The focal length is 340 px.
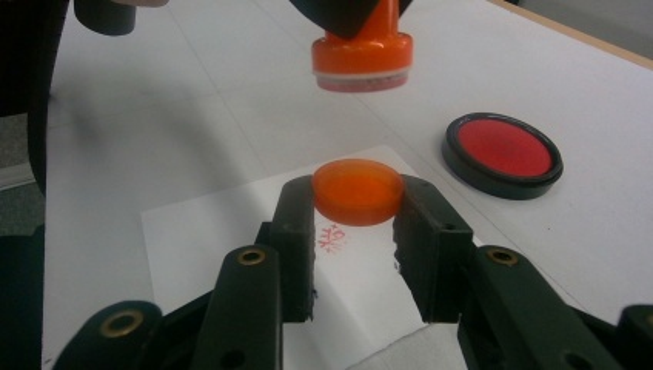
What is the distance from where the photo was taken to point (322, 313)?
136 millimetres

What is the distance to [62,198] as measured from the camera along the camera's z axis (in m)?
0.168

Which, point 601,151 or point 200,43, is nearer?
point 601,151

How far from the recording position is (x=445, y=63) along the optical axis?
0.993 feet

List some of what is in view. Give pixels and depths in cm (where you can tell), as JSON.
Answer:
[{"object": "white paper", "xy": [231, 232], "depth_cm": 16.1}, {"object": "orange cap", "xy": [356, 190]}]

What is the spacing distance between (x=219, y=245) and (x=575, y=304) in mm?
161

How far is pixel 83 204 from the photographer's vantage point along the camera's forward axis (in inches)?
6.55

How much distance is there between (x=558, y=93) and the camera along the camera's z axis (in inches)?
11.00

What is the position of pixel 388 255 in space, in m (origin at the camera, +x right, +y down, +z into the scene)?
(0.030, 0.033, 0.158)

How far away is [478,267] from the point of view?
66 mm

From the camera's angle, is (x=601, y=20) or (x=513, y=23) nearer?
(x=513, y=23)

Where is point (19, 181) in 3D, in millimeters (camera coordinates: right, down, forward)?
(-803, -9, 870)

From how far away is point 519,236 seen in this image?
0.561 feet

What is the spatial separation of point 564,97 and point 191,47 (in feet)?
1.039

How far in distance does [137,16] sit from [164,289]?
296 millimetres

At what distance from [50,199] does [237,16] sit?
0.255 m

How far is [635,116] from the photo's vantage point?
0.261 meters
